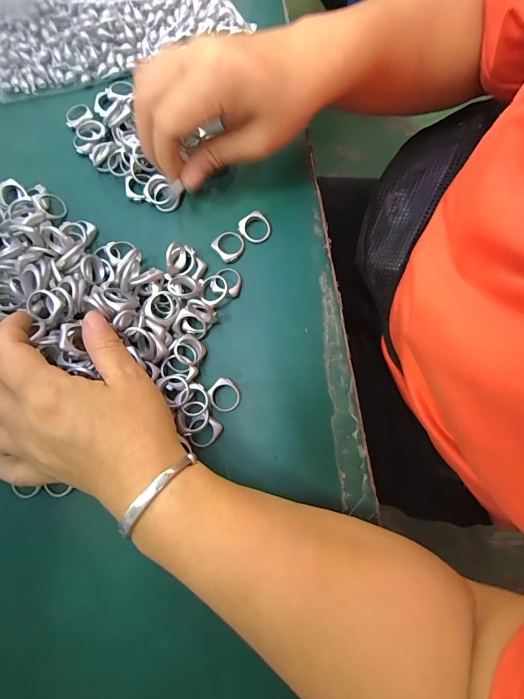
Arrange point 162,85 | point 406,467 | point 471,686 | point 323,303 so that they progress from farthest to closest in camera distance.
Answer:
point 406,467
point 323,303
point 162,85
point 471,686

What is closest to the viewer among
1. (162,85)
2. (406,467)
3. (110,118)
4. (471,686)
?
(471,686)

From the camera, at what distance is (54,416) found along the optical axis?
178mm

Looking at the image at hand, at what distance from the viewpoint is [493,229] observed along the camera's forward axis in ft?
0.61

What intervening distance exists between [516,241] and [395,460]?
218 mm

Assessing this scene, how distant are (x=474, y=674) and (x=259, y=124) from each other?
0.29m

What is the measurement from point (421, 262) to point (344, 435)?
0.416ft

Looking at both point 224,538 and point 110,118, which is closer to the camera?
point 224,538

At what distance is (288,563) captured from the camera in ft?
0.53

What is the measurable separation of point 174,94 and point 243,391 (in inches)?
7.09

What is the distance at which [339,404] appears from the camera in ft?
0.77

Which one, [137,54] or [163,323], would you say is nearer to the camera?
[163,323]

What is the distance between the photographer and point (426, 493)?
313 millimetres

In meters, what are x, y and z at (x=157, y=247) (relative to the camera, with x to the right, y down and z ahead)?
(-0.079, -0.077, 0.267)

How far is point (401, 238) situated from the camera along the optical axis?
1.031ft

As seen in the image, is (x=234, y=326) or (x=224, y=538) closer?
(x=224, y=538)

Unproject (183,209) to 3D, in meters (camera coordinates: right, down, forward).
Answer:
(-0.060, -0.106, 0.267)

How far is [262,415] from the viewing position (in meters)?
0.24

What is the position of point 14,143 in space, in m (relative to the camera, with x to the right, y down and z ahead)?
(-0.204, -0.169, 0.292)

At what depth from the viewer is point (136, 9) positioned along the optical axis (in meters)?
0.29

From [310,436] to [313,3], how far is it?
1.44 meters

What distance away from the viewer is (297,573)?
0.16 m

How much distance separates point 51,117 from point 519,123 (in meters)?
0.34
